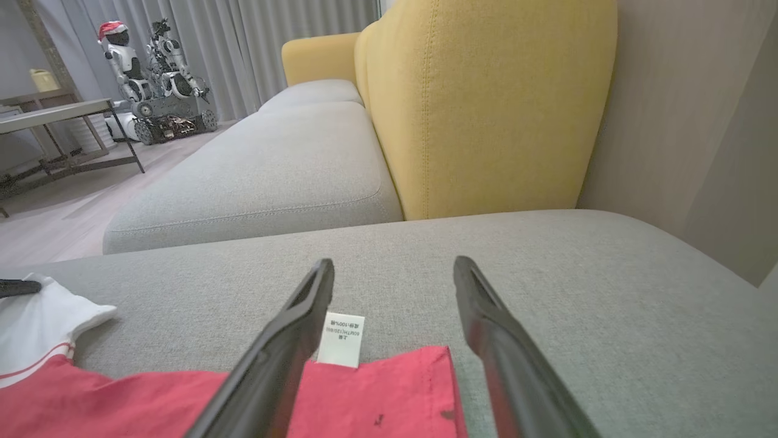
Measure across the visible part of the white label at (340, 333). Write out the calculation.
Real size ≈ 3.2 cm
Endpoints: (336, 364), (343, 314)
Size in pixels = √((343 - 336)² + (364 - 314)²) = 50 px
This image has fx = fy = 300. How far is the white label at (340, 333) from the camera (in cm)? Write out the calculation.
Distance from the camera = focal length × real size / size in pixels = 300 × 3.2 / 50 = 19.2 cm
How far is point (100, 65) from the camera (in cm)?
279.1
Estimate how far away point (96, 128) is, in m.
2.514
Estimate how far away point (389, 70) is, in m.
0.587
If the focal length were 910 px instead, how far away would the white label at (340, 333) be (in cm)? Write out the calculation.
Distance from the camera = focal length × real size / size in pixels = 910 × 3.2 / 50 = 58.2 cm
